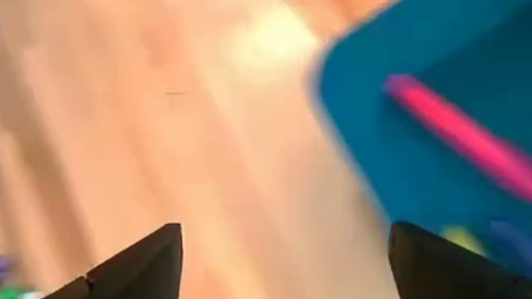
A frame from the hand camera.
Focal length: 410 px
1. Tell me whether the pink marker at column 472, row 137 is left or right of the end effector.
right
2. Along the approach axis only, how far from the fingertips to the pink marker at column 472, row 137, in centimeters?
8.5
